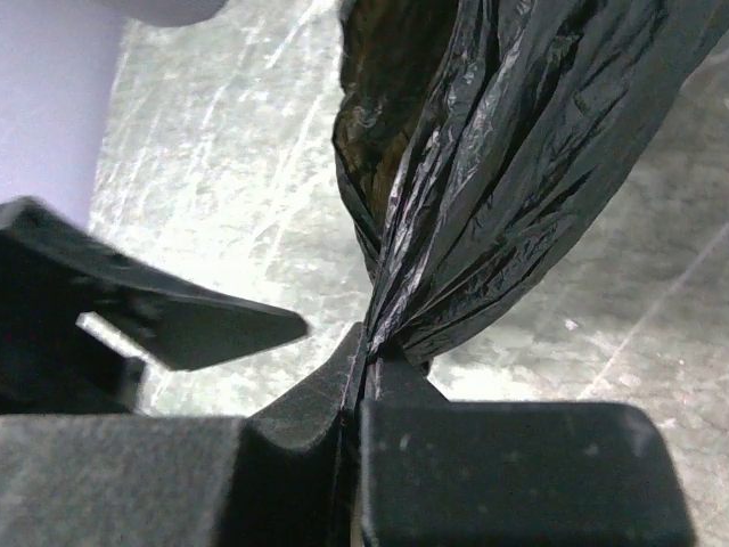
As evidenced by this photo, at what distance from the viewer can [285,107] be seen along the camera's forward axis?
426 mm

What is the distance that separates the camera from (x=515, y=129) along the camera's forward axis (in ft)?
0.388

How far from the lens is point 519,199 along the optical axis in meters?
0.126

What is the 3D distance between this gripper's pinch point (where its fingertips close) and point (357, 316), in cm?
21.1

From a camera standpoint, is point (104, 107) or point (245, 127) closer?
point (245, 127)

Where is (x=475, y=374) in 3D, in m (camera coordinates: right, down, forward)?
(0.068, 0.061, 0.297)

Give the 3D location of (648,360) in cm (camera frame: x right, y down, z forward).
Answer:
(14.2, 4.4, 23.8)

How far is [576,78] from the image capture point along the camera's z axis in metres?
0.118

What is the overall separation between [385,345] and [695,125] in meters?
0.213

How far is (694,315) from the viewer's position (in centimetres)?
22.7

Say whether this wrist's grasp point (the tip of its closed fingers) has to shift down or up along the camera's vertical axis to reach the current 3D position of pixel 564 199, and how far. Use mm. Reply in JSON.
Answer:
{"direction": "up", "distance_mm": 38}

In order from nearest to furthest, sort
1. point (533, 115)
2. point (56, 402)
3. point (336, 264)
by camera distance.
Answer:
point (533, 115) < point (56, 402) < point (336, 264)

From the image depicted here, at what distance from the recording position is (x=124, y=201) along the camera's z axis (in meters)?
0.598

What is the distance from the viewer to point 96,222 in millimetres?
645

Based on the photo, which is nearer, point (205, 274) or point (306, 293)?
point (306, 293)

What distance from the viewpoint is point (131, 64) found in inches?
24.11

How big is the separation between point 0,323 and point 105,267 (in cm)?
3.8

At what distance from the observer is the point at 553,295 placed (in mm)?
271

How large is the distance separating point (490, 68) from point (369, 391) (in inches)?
3.22

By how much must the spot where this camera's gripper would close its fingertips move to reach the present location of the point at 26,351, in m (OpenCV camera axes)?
(-0.126, 0.010, 0.036)

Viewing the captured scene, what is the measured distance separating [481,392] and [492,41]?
222 mm

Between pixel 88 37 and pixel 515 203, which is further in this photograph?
pixel 88 37

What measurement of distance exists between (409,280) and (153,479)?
9.6cm

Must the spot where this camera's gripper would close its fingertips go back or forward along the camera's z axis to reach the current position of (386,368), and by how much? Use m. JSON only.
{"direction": "back", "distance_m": 0.046}

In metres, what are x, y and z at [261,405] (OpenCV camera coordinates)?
(-0.086, 0.110, 0.420)

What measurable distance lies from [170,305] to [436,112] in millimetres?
138

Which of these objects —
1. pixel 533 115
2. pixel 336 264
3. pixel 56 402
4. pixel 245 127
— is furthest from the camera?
pixel 245 127
